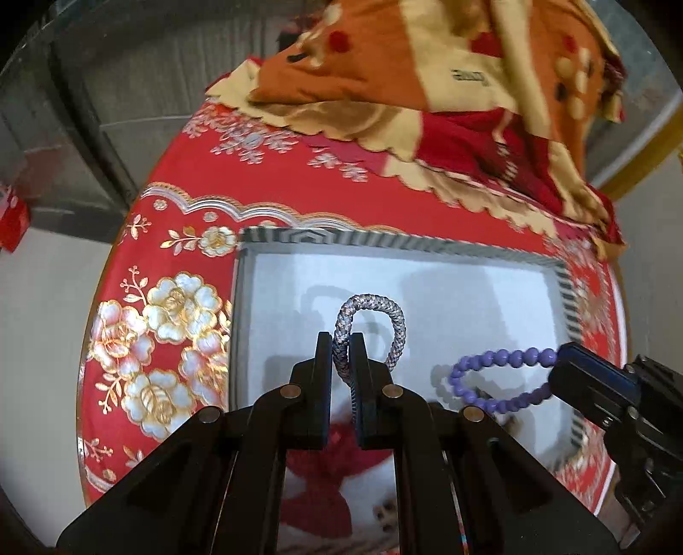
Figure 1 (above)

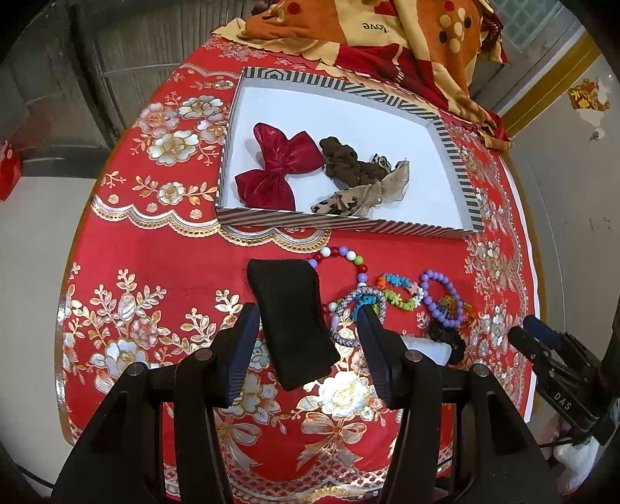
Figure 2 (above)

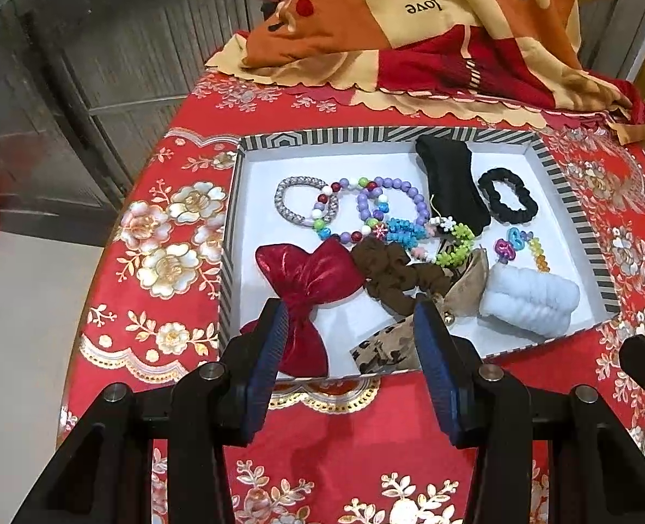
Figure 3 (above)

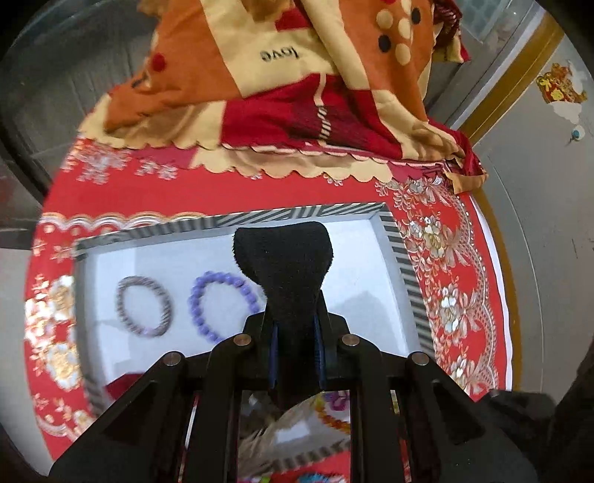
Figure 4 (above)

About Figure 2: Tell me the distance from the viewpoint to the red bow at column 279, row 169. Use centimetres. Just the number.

22.1

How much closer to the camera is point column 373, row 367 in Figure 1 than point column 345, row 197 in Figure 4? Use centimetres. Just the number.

18.1

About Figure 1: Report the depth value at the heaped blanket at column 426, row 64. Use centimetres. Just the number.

23.1

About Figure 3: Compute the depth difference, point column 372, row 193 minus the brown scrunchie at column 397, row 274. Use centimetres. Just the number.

5.0

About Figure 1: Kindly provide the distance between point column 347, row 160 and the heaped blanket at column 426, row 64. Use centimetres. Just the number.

18.0

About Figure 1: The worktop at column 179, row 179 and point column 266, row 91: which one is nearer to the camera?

worktop at column 179, row 179

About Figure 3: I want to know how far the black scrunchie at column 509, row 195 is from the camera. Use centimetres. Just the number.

30.5

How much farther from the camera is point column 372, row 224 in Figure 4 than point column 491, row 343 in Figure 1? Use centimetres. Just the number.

5.9

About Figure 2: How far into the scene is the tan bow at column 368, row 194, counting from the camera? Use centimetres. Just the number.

22.2

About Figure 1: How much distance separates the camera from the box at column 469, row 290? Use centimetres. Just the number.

21.4

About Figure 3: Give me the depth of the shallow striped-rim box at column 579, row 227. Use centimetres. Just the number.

25.6

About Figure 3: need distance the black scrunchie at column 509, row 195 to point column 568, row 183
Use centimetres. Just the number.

6.8

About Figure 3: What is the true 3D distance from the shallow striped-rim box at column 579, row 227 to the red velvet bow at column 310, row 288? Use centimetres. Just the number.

26.3

